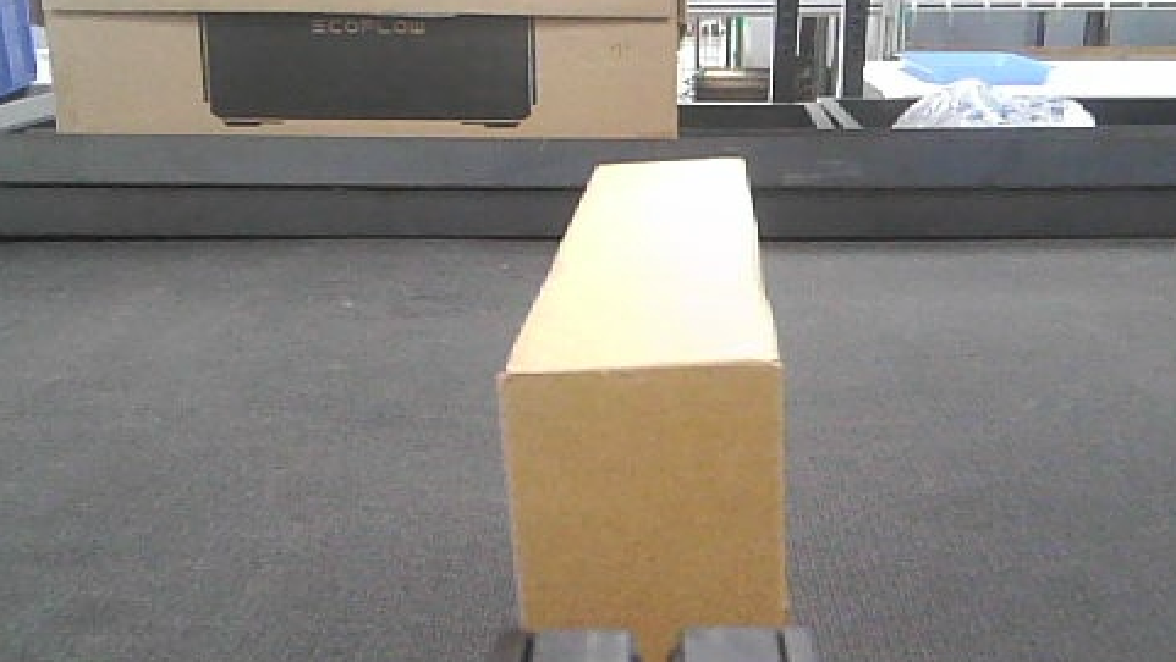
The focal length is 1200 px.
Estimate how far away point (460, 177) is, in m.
0.907
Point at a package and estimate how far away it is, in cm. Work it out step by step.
Pixel: (641, 421)
Endpoints: (503, 432), (784, 418)
Apparent span = √((784 - 503)² + (432 - 418)²) = 281 px
Real span ≈ 5.4 cm
Distance from the camera = focal length · real span / apparent span = 1200 · 5.4 / 281 = 23.1 cm
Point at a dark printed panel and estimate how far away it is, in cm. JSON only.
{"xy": [370, 72], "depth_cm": 92.1}
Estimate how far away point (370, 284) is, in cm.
80.9
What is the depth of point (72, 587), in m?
0.443
